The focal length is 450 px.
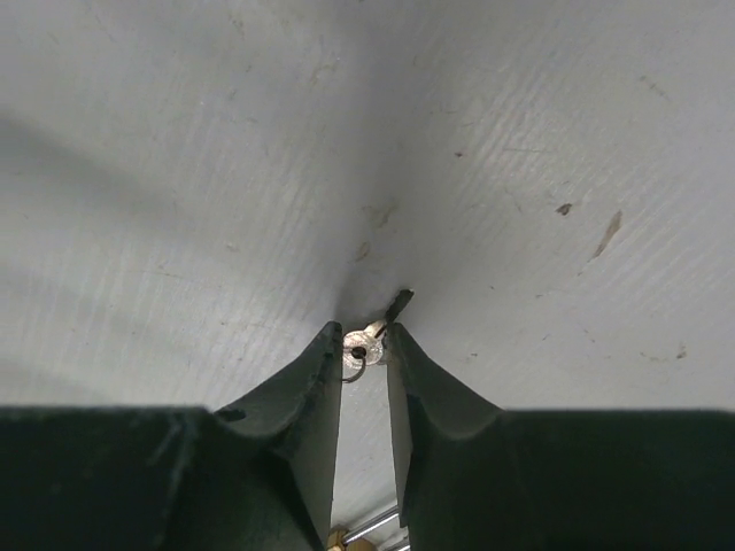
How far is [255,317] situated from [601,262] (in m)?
0.113

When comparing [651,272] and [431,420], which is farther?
[651,272]

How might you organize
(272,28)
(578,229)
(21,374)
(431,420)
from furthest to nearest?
(21,374) → (578,229) → (272,28) → (431,420)

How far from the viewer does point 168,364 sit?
6.53 inches

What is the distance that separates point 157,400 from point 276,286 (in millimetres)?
75

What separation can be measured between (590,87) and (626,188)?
0.101ft

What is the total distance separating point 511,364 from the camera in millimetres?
158

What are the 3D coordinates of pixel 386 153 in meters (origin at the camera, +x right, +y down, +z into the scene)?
(0.005, -0.035, 0.124)

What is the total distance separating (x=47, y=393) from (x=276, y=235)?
0.122m

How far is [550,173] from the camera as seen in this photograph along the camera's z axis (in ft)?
0.409

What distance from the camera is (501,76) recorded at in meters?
0.113

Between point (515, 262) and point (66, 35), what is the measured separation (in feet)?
0.452

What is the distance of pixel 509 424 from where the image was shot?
0.114ft

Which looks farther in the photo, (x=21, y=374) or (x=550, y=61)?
(x=21, y=374)

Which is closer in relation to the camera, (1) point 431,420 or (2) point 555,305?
(1) point 431,420

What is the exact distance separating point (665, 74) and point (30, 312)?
210 mm

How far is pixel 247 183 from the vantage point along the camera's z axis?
130 millimetres

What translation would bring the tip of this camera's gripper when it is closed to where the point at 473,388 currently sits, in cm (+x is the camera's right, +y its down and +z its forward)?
(4.0, 2.3, 1.5)

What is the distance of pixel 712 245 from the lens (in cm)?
13.3

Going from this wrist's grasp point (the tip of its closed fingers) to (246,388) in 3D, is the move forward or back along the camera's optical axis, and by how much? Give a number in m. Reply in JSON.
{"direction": "forward", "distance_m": 0.020}

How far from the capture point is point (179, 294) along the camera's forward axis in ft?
0.493

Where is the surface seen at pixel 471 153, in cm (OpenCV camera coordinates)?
(2.8, -3.5, 12.3)

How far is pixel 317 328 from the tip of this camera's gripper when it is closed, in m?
0.017

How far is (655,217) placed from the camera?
129 mm

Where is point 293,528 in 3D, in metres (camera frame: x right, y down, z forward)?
(-0.012, 0.038, 0.068)

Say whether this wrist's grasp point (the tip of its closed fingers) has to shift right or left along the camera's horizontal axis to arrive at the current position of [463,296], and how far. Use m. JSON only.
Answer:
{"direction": "right", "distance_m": 0.032}

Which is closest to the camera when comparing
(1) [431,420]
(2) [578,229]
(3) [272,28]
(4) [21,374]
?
(1) [431,420]
